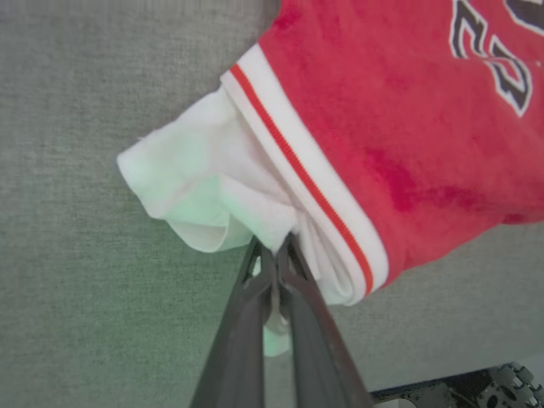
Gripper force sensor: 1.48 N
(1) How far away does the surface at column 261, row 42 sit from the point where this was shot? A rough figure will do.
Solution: 11 cm
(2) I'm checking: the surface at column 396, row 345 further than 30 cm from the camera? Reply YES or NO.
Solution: NO
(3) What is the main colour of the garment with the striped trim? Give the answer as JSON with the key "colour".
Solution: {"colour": "red"}
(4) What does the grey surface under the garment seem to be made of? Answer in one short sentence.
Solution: It seems to be covered in woven fabric.
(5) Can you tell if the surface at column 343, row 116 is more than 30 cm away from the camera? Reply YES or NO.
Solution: NO
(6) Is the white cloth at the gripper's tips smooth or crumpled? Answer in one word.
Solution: Crumpled
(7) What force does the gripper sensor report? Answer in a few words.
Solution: 1.48 N
